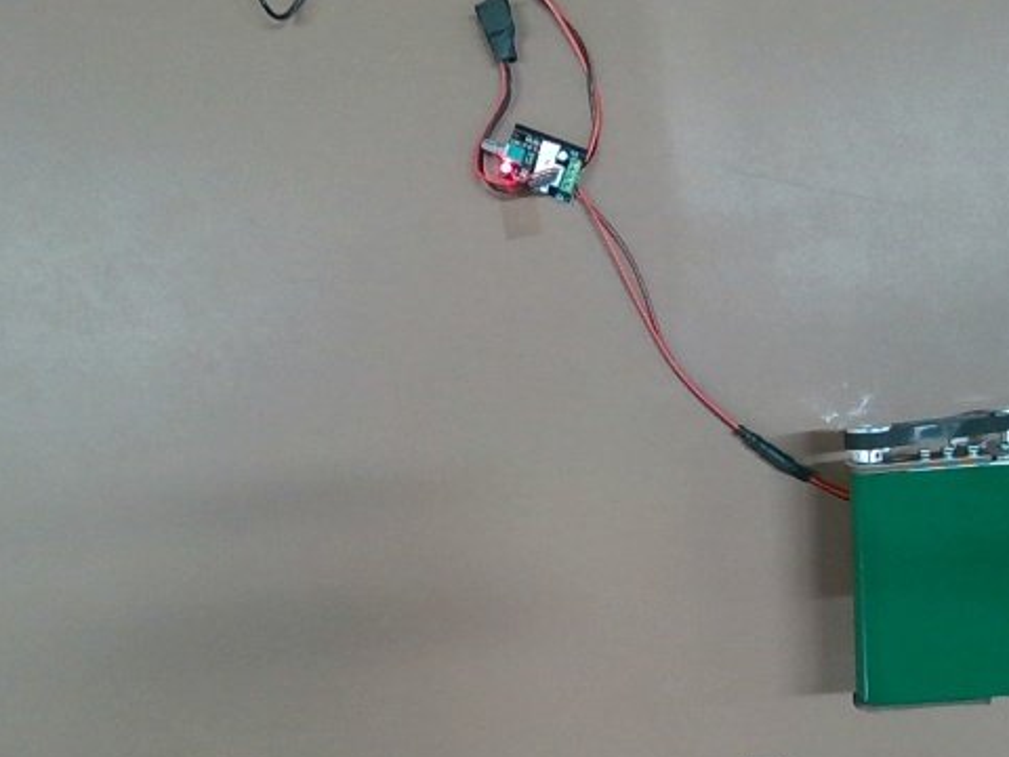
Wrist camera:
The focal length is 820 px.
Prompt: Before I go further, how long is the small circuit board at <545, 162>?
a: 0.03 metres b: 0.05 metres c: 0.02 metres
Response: b

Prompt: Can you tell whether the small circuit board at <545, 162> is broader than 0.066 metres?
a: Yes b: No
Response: b

